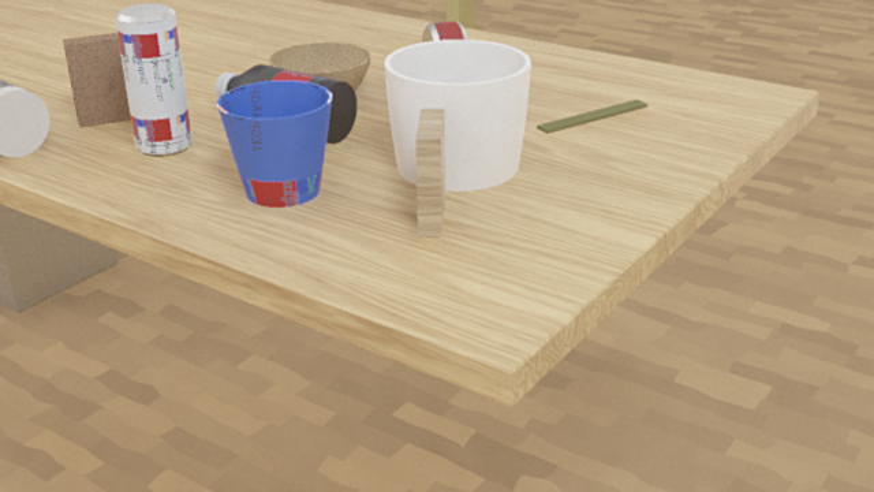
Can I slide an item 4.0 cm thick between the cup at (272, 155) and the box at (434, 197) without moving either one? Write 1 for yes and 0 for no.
1
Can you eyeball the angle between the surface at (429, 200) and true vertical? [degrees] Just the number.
0
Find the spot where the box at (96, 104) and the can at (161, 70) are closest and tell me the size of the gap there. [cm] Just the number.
6.6
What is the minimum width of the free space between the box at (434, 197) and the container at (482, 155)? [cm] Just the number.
1.5
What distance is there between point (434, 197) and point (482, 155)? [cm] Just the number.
9.6
